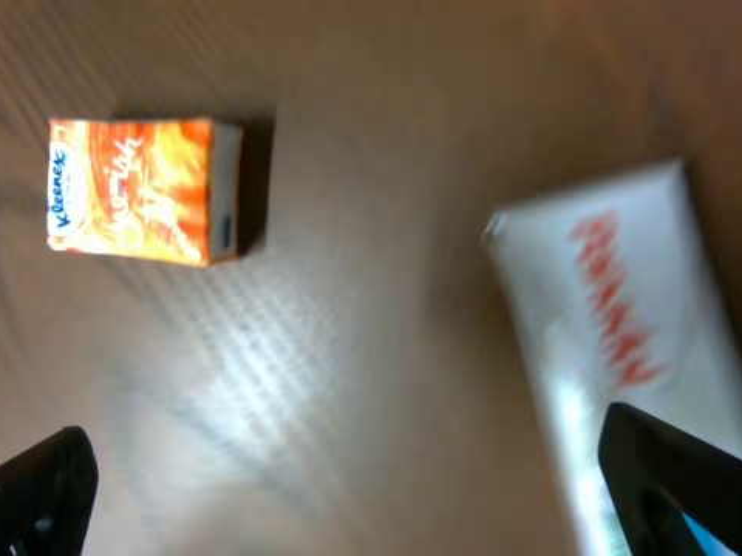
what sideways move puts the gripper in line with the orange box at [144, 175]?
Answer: 6.8 cm to the left
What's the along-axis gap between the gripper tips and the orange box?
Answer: about 10.5 cm
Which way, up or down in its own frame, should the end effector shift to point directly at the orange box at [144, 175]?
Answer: up
